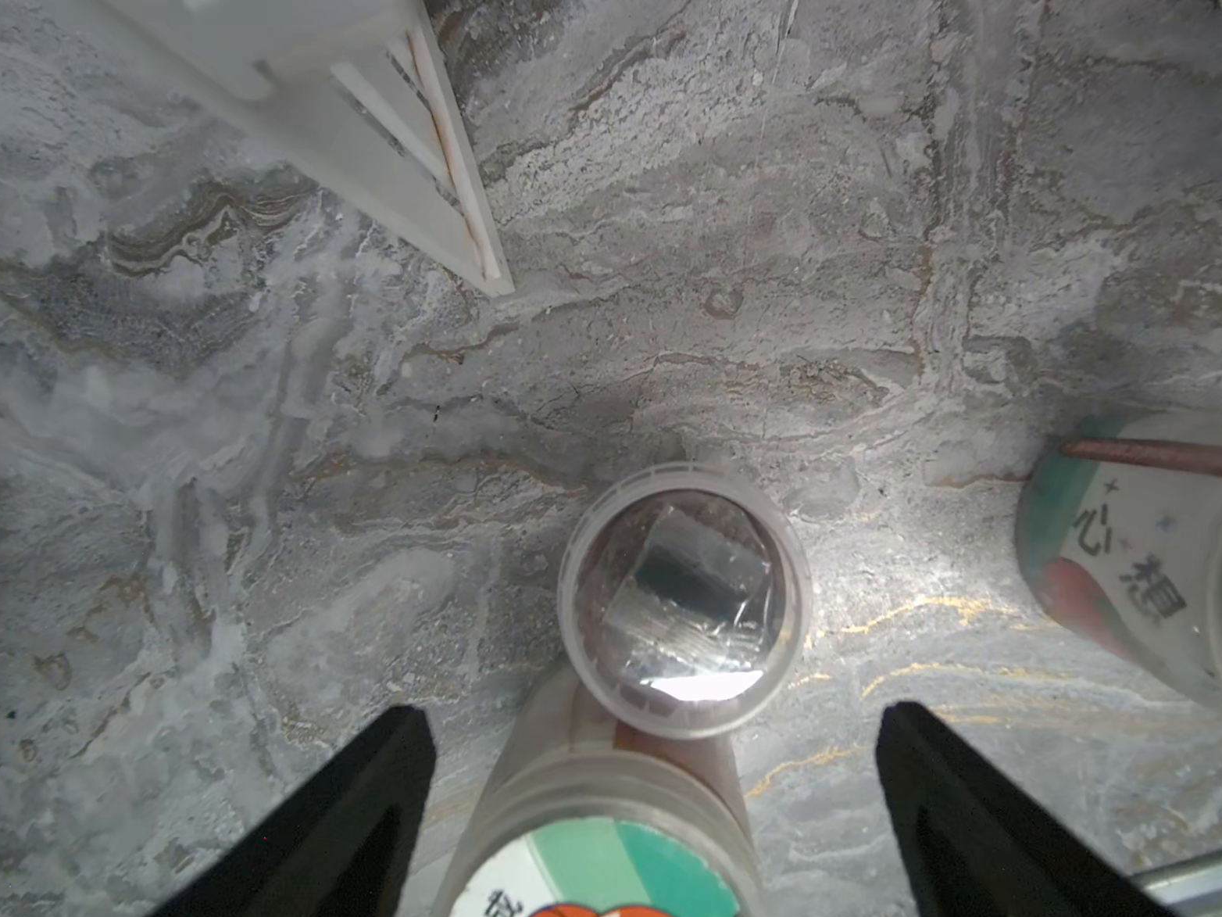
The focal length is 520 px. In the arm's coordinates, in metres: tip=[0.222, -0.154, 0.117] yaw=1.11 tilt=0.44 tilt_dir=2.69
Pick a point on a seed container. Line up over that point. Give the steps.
Seed container: pixel (684, 600)
Where the gripper would land: (657, 629)
Error right in the picture ≈ 0.008 m
Error up in the picture ≈ 0.007 m
Picture right, in the arm's axes = (cos(yaw), sin(yaw)) = (cos(1.11), sin(1.11)) = (0.445, 0.896)
Picture up, in the arm's axes = (-sin(yaw), cos(yaw)) = (-0.896, 0.445)
Move = error right * picture right + error up * picture up = 0.008 * (0.445, 0.896) + 0.007 * (-0.896, 0.445) = (-0.003, 0.010) m
Goal = tip + move = (0.222, -0.154) + (-0.003, 0.010) = (0.219, -0.144) m
Distance to move = sqrt((-0.003)^2 + 0.010^2) = 0.010 m
Lined up already (within 0.02 m)? 0.010 < 0.02, so yes
